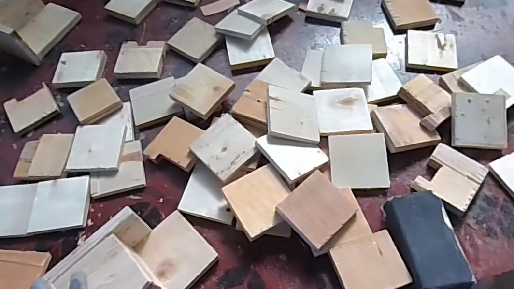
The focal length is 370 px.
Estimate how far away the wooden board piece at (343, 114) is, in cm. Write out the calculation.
Endpoints: (317, 111), (370, 111)
Real size ~ 9.2 cm
Size in pixels = 370 - 317 = 53 px
Distance from the camera = focal length * real size / size in pixels = 370 * 9.2 / 53 = 64.2 cm
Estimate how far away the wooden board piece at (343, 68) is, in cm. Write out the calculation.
Endpoints: (321, 66), (372, 66)
Real size ~ 9.6 cm
Size in pixels = 372 - 321 = 51 px
Distance from the camera = focal length * real size / size in pixels = 370 * 9.6 / 51 = 69.6 cm
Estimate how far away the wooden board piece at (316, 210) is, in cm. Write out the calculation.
Endpoints: (296, 232), (341, 188)
Real size ~ 9.2 cm
Size in pixels = sqrt((341 - 296)**2 + (232 - 188)**2) = 63 px
Distance from the camera = focal length * real size / size in pixels = 370 * 9.2 / 63 = 54.0 cm
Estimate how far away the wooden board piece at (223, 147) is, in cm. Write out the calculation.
Endpoints: (244, 127), (206, 166)
Real size ~ 9.1 cm
Size in pixels = sqrt((244 - 206)**2 + (166 - 127)**2) = 54 px
Distance from the camera = focal length * real size / size in pixels = 370 * 9.1 / 54 = 62.4 cm
